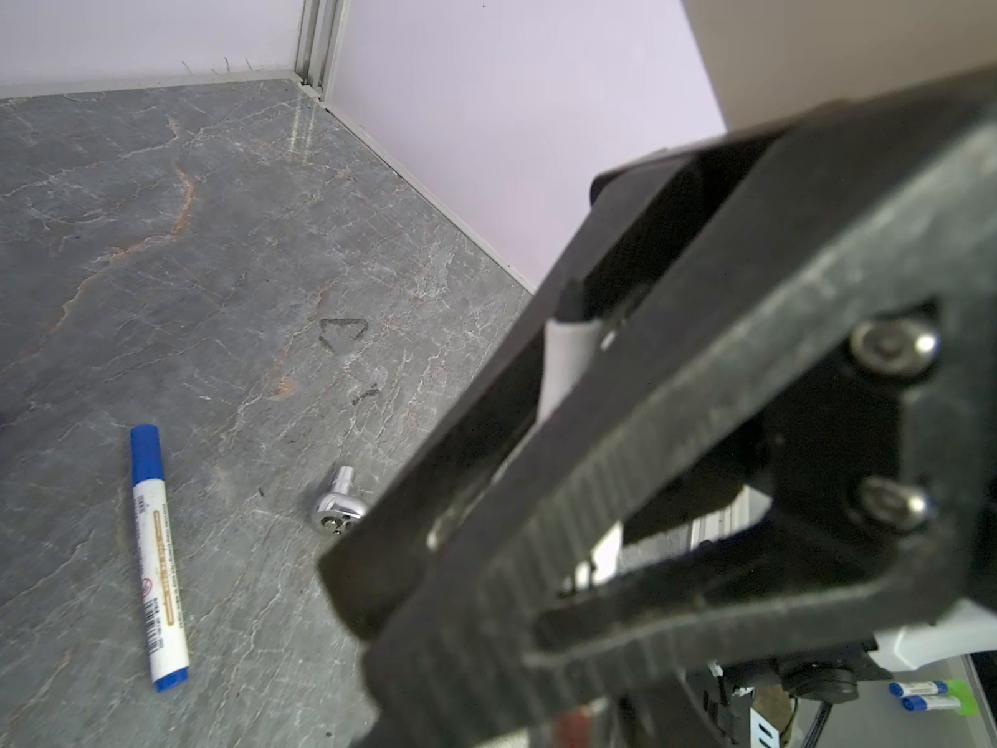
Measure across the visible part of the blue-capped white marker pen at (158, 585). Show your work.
Real span ≈ 13.5 cm
Edges: (138, 426), (172, 686)
Span in pixels = √((172 − 138)² + (686 − 426)²) = 262 px
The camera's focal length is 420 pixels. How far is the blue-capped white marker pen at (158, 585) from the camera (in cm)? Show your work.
Depth = focal length × real span / span in pixels = 420 × 13.5 / 262 = 21.6 cm
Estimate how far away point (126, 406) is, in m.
0.264
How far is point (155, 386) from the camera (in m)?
0.278
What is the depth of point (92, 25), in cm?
36.7
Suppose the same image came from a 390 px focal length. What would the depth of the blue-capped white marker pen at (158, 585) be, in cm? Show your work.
Depth = focal length × real span / span in pixels = 390 × 13.5 / 262 = 20.1 cm
